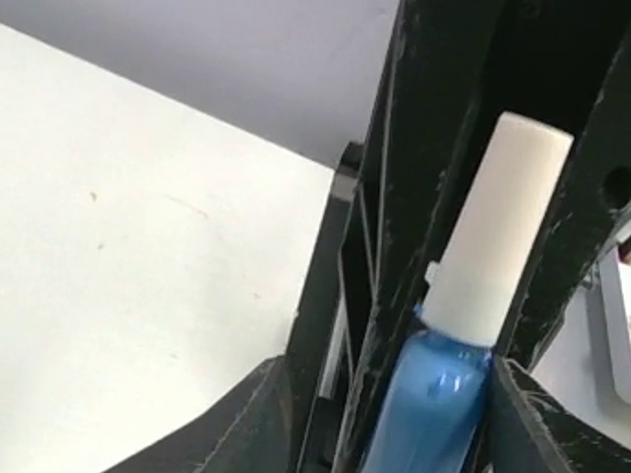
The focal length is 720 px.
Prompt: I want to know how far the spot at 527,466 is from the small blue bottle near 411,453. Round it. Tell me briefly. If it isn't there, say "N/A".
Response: About 5cm, straight-line.

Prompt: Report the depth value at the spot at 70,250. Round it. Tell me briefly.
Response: It's 64cm away.

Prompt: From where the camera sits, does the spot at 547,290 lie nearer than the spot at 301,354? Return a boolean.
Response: true

